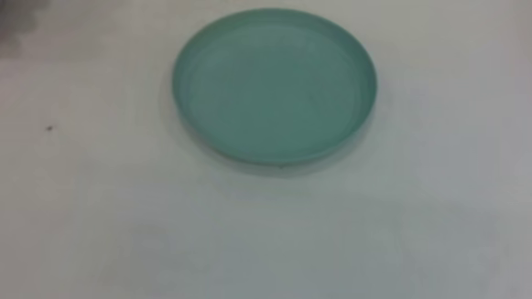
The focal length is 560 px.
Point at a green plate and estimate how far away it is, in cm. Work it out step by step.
Pixel: (276, 84)
Opposite edges: (173, 86), (375, 86)
Apparent span = 375 - 173 = 202 px
Physical span ~ 20.1 cm
Distance from the camera = focal length * physical span / apparent span = 560 * 20.1 / 202 = 55.7 cm
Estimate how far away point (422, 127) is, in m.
0.553
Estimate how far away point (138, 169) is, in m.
0.515
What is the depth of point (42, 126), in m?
0.535
